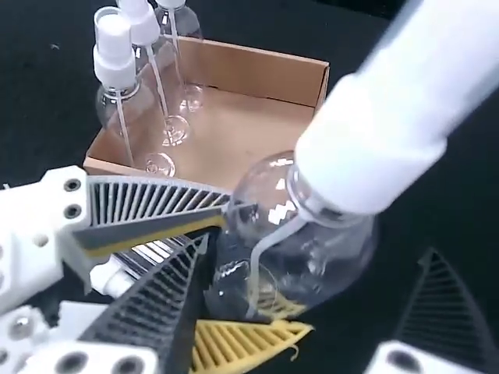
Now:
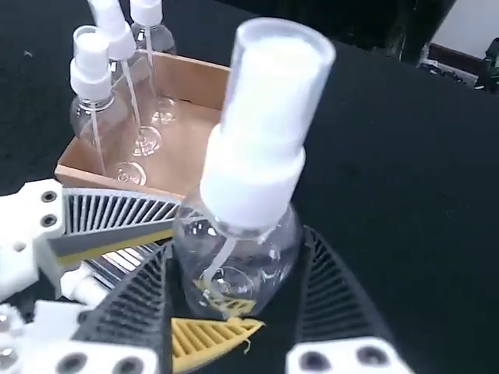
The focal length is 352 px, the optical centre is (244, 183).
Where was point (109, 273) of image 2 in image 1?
[141, 268]
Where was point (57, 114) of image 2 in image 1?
[84, 107]
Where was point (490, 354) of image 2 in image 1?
out of view
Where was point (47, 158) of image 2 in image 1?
[75, 153]
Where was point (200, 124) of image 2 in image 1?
[231, 111]
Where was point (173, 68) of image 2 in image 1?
[200, 53]
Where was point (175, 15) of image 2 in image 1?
out of view
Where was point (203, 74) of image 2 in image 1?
[231, 57]
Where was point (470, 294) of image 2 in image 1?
out of view
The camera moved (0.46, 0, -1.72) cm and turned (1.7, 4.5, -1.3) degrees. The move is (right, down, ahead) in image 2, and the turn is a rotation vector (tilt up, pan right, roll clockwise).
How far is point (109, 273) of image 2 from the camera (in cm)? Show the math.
Match in image 1: (141, 268)
Lens distortion: small
With the camera's turn undone = (141, 268) rotated by (-1.7, -4.5, 1.3) degrees = (107, 279)
Shift in y = 279 − 273 = 6 px, too small to triangulate
Depth by eye ≈ 26.5 cm
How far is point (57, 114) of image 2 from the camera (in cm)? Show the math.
Match in image 1: (84, 107)
Lens distortion: small
With the camera's turn undone = (84, 107) rotated by (-1.7, -4.5, 1.3) degrees = (52, 111)
Shift in x = 52 − 57 = -5 px, too small to triangulate
Depth by eye ≈ 32.6 cm
